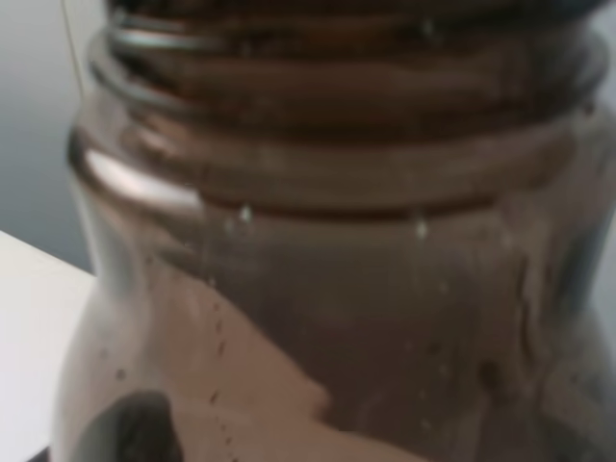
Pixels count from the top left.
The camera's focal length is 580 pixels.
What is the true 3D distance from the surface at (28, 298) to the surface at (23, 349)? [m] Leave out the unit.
0.043
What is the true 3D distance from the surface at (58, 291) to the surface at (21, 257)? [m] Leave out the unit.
0.047
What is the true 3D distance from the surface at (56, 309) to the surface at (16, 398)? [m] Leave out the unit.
0.064
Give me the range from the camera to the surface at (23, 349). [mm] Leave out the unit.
306
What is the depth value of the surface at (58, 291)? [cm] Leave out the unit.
34.5
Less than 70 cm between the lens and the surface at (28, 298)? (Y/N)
Y
